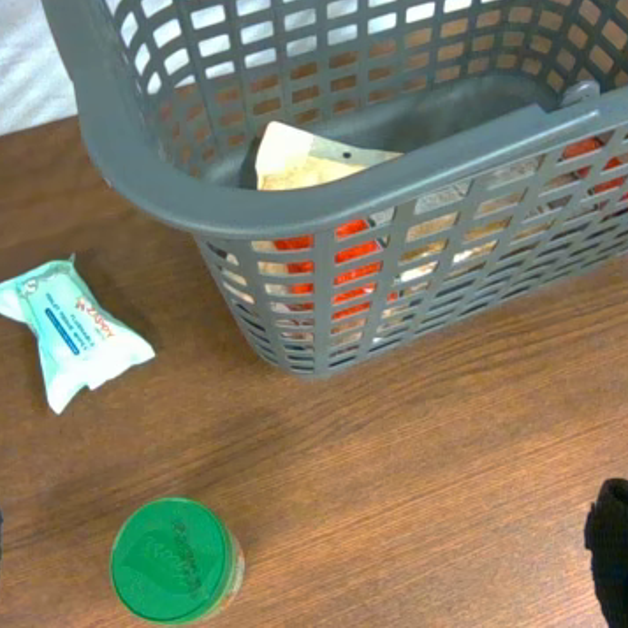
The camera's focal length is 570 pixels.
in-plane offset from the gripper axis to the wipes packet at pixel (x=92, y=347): left by 0.172 metres, down by 0.146 metres
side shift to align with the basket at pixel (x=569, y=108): right by 0.092 metres
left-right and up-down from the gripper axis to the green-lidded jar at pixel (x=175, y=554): left by 0.077 metres, down by 0.189 metres
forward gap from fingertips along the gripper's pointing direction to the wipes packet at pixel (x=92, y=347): 0.313 metres
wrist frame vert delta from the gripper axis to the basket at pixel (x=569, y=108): up by 0.048 metres
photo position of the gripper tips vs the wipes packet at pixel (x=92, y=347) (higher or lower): lower
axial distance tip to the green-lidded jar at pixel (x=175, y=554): 0.154 metres
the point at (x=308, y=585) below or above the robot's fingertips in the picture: below
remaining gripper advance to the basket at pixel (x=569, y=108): 0.144 metres
